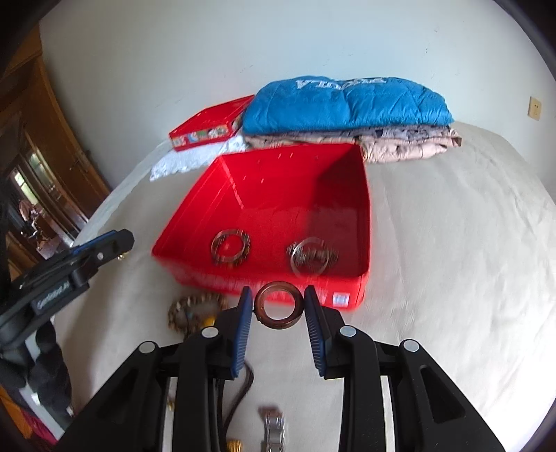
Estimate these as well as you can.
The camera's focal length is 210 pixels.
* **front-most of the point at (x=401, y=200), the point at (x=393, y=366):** the point at (x=393, y=366)
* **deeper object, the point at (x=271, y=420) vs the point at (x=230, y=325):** the point at (x=271, y=420)
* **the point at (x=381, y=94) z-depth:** 0.324 m
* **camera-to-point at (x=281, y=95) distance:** 0.421 m
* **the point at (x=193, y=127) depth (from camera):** 0.533 m
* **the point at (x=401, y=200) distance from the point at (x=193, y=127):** 0.568 m
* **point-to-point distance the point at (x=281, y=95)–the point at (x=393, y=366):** 0.525 m
